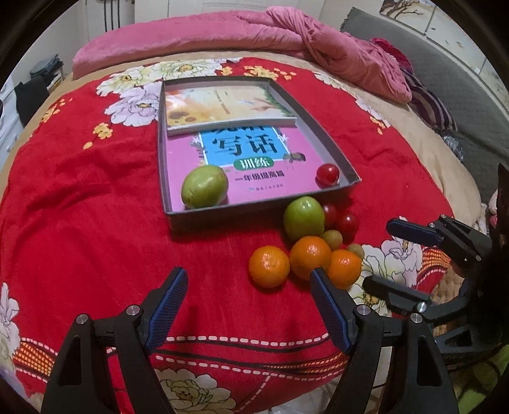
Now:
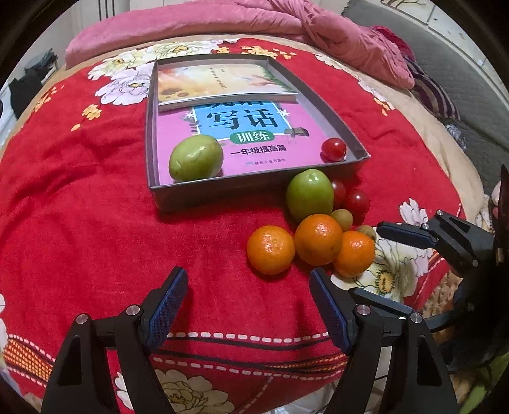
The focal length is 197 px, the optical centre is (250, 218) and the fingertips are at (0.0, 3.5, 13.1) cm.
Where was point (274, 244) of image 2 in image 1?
[271, 262]
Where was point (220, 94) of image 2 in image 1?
[225, 120]
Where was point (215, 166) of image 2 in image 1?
[222, 194]
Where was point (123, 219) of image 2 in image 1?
[139, 238]
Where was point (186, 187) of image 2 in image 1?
[197, 213]
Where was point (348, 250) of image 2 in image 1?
[336, 267]
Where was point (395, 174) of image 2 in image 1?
[387, 193]
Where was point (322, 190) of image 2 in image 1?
[314, 215]
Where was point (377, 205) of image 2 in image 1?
[367, 224]
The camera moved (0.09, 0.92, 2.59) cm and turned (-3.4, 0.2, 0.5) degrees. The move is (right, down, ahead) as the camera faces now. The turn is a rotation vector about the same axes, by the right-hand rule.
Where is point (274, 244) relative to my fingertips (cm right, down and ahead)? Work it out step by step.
Match in image 1: (271, 262)
Lens distortion: small
Corrected for the turn = (271, 262) rotated by (3.4, -0.2, -0.5) degrees = (270, 250)
Parallax in y = 250 − 244 = 6 px, too small to triangulate
Depth by eye ≈ 14.2 cm
Right of the camera = (x − centre x) × depth / focal length = (274 − 250) × 14.2 / 197 = 1.7 cm
Down from the camera = (y − centre y) × depth / focal length = (244 − 218) × 14.2 / 197 = 1.9 cm
Offset = (right, down, depth) − fingertips = (1.7, 1.9, 14.2) − (0.0, 3.5, 13.1) = (1.7, -1.6, 1.1) cm
Would the fingertips close on that exact spot? maybe
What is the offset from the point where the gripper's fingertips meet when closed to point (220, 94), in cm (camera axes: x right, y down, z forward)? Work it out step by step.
Match in image 1: (225, 120)
Lens distortion: too large to triangulate
Depth by eye ≈ 22.3 cm
Right of the camera ≈ -4.0 cm
Down from the camera ≈ -16.5 cm
Offset = (right, down, depth) − fingertips = (-4.0, -16.5, 22.3) − (0.0, 3.5, 13.1) = (-4.0, -20.0, 9.2) cm
Would the fingertips close on that exact spot? no
